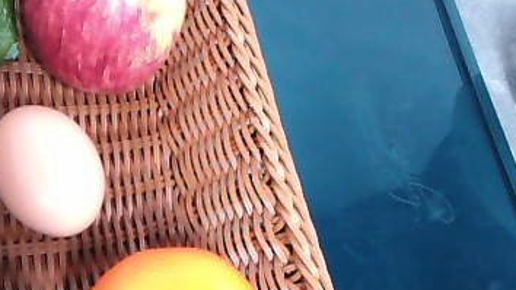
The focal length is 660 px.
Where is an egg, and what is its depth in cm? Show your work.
Location: (45, 165)
Edge pixels: (8, 209), (84, 133)
Size in pixels = sqrt((84 - 8)^2 + (209 - 133)^2) = 107 px
Actual size ≈ 4.4 cm
Depth = focal length * actual size / size in pixels = 660 * 4.4 / 107 = 27.1 cm
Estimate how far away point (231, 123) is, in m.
0.30
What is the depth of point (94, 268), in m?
0.29
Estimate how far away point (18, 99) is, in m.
0.31
